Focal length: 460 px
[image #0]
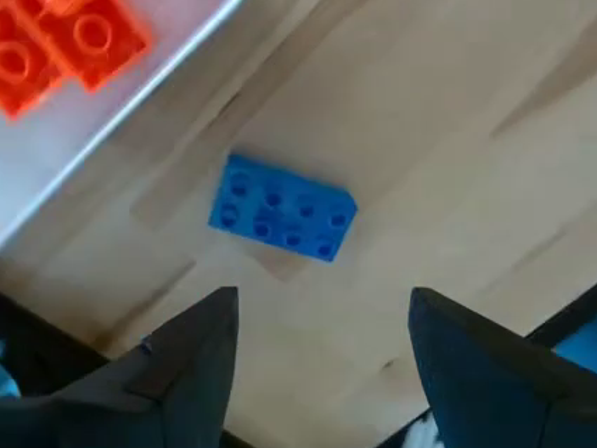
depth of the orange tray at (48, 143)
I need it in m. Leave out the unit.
0.202

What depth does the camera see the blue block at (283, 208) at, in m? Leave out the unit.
0.209

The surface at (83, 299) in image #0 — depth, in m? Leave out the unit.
0.241

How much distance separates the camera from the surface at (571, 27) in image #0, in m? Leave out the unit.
0.208

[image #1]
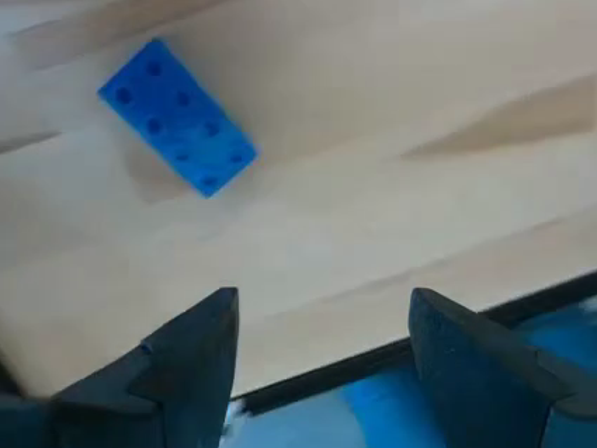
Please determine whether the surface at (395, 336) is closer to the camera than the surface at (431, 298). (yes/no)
no

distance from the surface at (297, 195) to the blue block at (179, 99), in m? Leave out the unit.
0.078

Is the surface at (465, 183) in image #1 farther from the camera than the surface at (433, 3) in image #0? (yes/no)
yes

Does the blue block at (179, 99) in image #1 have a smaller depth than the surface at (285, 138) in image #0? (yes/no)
yes

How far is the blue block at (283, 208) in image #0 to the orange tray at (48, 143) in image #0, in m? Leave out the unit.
0.109

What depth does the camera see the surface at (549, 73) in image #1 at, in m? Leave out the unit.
0.234

